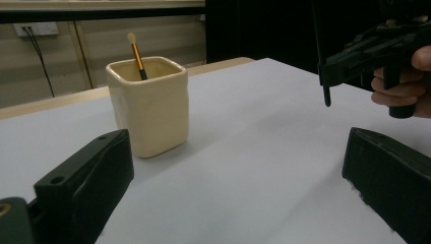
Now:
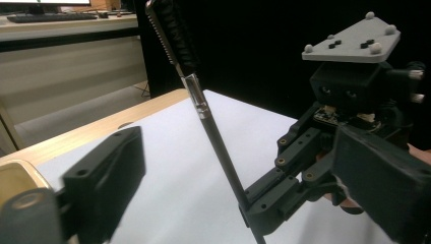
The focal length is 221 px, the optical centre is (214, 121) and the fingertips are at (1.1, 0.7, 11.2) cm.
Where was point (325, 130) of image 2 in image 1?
[384, 37]
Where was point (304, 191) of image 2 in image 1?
[364, 59]
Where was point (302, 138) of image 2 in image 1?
[365, 40]
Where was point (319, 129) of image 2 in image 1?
[379, 36]
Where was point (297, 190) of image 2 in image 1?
[359, 59]
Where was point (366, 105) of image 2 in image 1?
[421, 7]
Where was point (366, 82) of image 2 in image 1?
out of view
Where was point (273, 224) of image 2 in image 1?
[339, 79]
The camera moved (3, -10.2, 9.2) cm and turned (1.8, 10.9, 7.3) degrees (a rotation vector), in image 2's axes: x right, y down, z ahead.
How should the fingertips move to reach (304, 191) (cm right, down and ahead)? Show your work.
In image 1: (364, 59)
Lens distortion: small
Without the rotation = (364, 59) rotated by (-1.8, -10.9, -7.3) degrees = (301, 58)
Parallax in y = 58 - 191 = -133 px
Pixels from centre = 58 - 121 = -63 px
Depth = (focal length · move down - pixels from centre · move ahead) / parallax = (221 · (-10.2) - (-63) · 9.2) / (-133) = (-2254.2 - (-579.6)) / (-133) = -1674.6 / (-133) = 12.6 cm
Right of the camera = (x - centre x) · depth / focal length = (304 - 214) · 12.6 / 221 = 5.1 cm
Down from the camera = (y - centre y) · depth / focal length = (191 - 121) · 12.6 / 221 = 4.0 cm
Offset = (right, down, depth) - fingertips = (5.1, 4.0, 12.6) - (1.1, 0.7, 11.2) = (4.0, 3.3, 1.4) cm
Between the fingers? no
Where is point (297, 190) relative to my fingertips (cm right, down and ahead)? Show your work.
In image 1: (359, 59)
Lens distortion: small
Without the rotation = (359, 59) rotated by (-1.8, -10.9, -7.3) degrees = (297, 58)
Parallax in y = 58 - 190 = -132 px
Pixels from centre = 58 - 121 = -63 px
Depth = (focal length · move down - pixels from centre · move ahead) / parallax = (221 · (-10.2) - (-63) · 9.2) / (-132) = (-2254.2 - (-579.6)) / (-132) = -1674.6 / (-132) = 12.7 cm
Right of the camera = (x - centre x) · depth / focal length = (297 - 214) · 12.7 / 221 = 4.8 cm
Down from the camera = (y - centre y) · depth / focal length = (190 - 121) · 12.7 / 221 = 4.0 cm
Offset = (right, down, depth) - fingertips = (4.8, 4.0, 12.7) - (1.1, 0.7, 11.2) = (3.7, 3.3, 1.5) cm
Between the fingers? no
